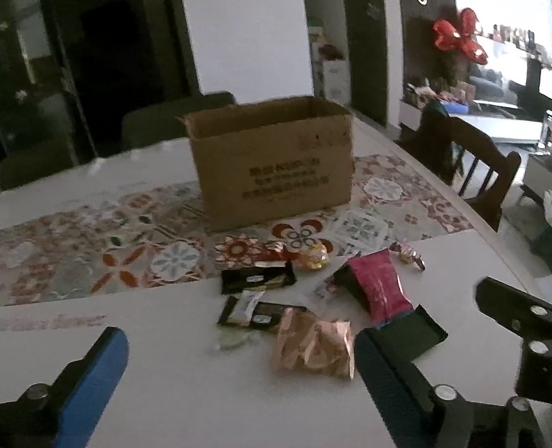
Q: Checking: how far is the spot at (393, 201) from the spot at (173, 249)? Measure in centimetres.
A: 36.2 cm
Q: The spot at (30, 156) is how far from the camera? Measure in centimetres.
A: 75.8 cm
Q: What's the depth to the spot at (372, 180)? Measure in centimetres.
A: 54.9 cm
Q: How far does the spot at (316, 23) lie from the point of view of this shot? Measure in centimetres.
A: 353.3 cm
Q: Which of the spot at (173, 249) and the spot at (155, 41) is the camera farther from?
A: the spot at (155, 41)
